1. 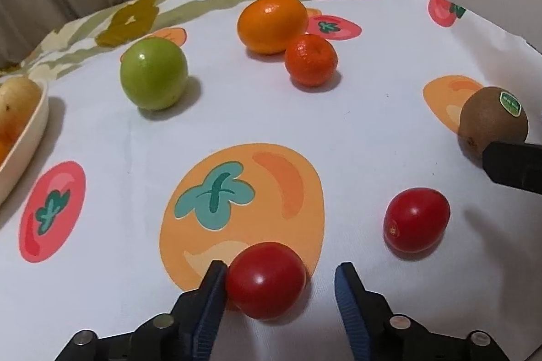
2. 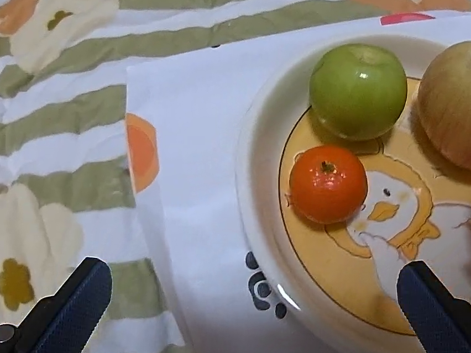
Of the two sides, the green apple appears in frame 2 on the right.
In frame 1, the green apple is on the left.
